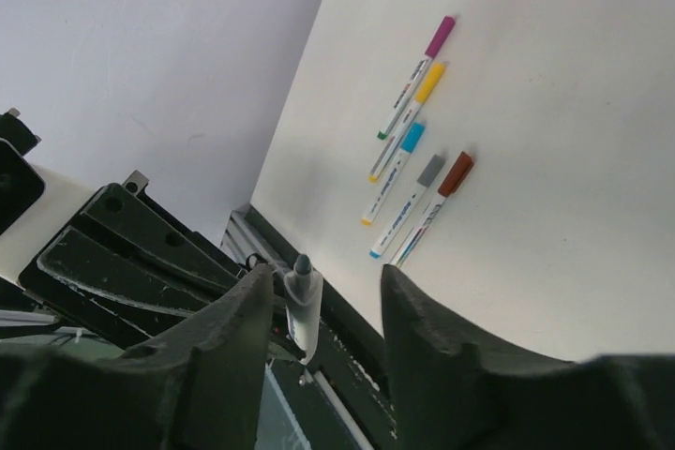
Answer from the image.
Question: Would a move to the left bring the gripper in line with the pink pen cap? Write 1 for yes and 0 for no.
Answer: 0

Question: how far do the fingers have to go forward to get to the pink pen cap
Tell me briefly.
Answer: Something like 0.334 m.

